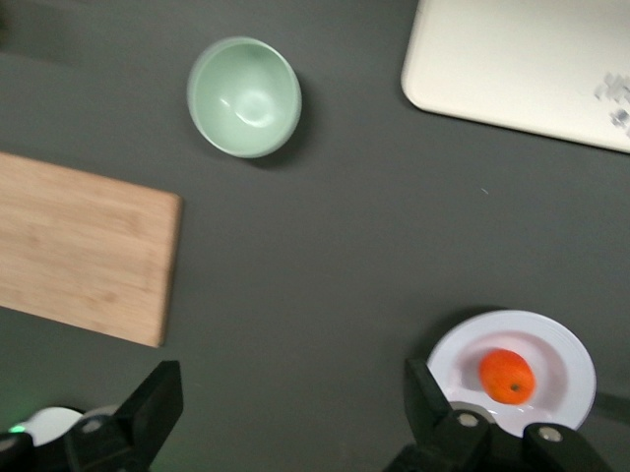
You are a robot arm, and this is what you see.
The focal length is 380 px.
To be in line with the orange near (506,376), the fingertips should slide 253 mm to the right.
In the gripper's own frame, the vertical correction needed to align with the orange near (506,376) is 142 mm down.
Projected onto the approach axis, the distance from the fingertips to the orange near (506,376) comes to 314 mm.
